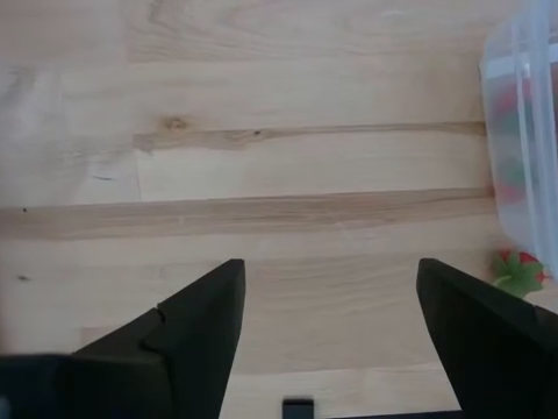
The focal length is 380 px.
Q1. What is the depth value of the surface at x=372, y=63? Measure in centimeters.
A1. 25.2 centimeters

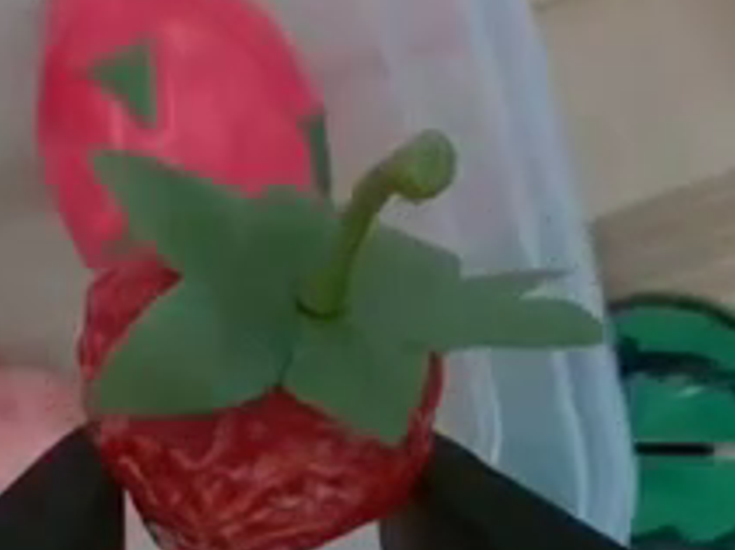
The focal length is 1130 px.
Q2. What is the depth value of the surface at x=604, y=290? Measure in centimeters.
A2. 25.3 centimeters

